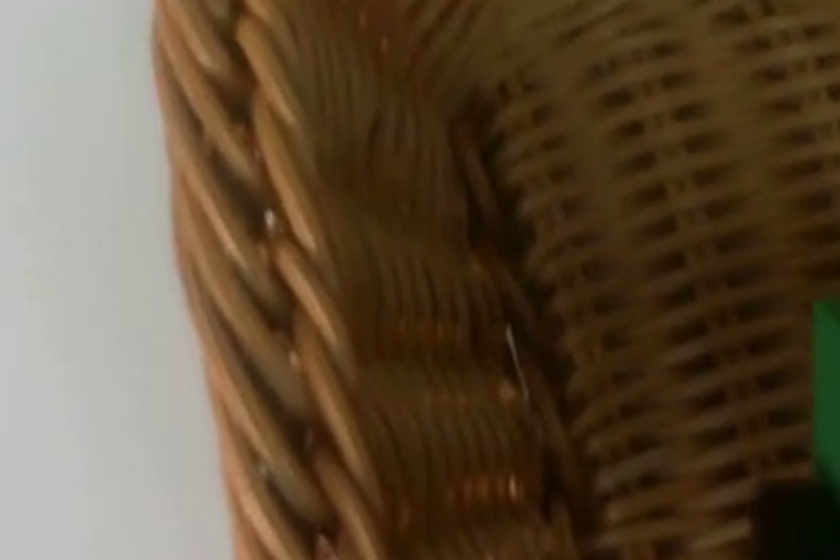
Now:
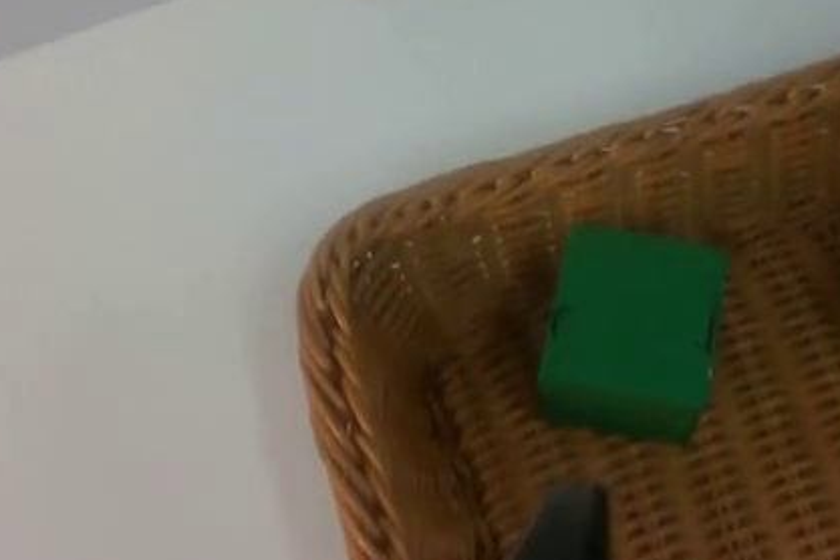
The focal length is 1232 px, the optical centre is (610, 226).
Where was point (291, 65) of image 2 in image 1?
out of view
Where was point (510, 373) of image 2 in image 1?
[639, 129]
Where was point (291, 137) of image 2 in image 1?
out of view
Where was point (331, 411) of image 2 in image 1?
[216, 179]
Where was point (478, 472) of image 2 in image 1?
[559, 326]
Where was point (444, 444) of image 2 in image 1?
[493, 261]
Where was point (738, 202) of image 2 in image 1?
out of view
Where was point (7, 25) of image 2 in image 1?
out of view
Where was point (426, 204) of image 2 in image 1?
out of view
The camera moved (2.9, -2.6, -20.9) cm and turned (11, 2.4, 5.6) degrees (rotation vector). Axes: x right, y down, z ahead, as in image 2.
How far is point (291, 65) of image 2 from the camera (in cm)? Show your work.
Match in image 1: out of view, so can't triangulate
Depth by eye ≈ 46.0 cm
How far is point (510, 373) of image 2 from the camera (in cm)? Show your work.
Match in image 1: (639, 129)
Lens distortion: small
Without the rotation = (639, 129) rotated by (-11, -2.4, -5.6) degrees = (589, 366)
Parallax in x = 589 − 510 = 79 px
Pixels from centre = 589 − 610 = -21 px
Depth = (focal length × move right − pixels from centre × move ahead) ÷ parallax = (1232 × 2.9 − (-21) × (-20.9)) ÷ 79 = (3572.8 − 438.9) ÷ 79 = 3133.9 ÷ 79 = 39.7 cm
